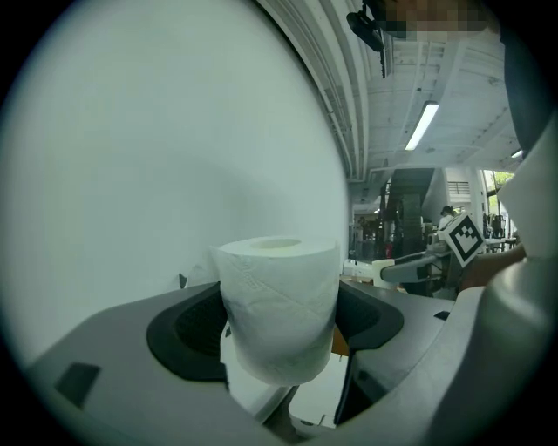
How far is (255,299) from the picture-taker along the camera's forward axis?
72mm

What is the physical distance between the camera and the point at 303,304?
0.073 metres

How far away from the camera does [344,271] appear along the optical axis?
57.90 inches

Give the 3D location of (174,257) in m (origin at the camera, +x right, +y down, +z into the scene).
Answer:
(-0.169, 0.057, 0.176)

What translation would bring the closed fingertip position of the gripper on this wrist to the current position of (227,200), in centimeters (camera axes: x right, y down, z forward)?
(-11.8, -9.9, 15.7)

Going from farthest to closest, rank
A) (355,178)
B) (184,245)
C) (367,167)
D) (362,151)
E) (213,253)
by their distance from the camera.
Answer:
(355,178) > (367,167) > (362,151) > (213,253) > (184,245)

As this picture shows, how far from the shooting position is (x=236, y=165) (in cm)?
28.3

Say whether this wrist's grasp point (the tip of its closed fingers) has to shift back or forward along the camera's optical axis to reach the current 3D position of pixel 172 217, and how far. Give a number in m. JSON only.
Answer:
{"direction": "forward", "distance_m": 0.065}

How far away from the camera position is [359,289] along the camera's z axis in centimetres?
7.5

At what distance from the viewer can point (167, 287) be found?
6.33 inches

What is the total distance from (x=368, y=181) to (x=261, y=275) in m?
4.993

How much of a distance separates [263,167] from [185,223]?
0.261 metres

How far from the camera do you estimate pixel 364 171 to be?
10.597 feet

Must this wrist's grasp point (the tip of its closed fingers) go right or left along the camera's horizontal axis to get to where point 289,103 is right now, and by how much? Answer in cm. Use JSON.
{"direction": "right", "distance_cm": 4.4}

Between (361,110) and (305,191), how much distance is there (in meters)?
1.870

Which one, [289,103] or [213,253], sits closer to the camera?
[213,253]

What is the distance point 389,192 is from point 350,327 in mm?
4914

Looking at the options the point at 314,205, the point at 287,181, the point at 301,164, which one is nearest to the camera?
the point at 287,181

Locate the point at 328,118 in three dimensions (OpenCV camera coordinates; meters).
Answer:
(0.736, -1.586, 1.618)

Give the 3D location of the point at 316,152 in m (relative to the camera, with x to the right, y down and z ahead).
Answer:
(0.258, -0.494, 0.852)

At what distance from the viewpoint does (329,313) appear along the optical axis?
8.3 centimetres

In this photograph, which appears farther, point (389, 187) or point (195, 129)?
point (389, 187)

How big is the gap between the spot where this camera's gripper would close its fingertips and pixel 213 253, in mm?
186

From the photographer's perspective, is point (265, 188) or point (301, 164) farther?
point (301, 164)

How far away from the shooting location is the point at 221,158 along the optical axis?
0.249 metres

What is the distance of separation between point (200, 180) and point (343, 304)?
271mm

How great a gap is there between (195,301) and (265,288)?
0.044 m
